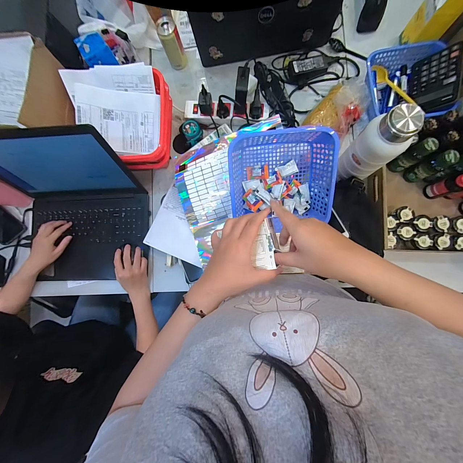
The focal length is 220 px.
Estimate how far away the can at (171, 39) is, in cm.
64.3
